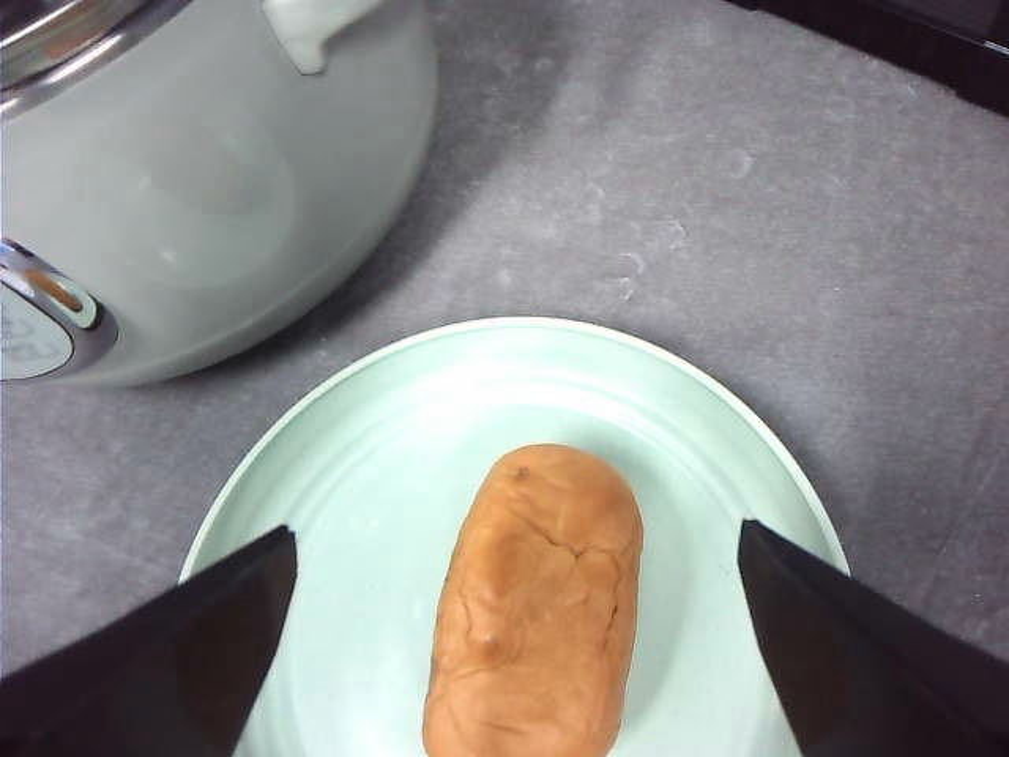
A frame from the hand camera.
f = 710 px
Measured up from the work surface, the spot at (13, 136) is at 12.9 cm.
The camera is 23.5 cm above the work surface.
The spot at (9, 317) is 8.4 cm above the work surface.
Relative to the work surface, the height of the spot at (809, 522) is 2.5 cm.
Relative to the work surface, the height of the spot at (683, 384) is 2.4 cm.
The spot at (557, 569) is 5.6 cm above the work surface.
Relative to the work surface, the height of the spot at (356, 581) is 0.0 cm.
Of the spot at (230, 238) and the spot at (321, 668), the spot at (230, 238) is higher.
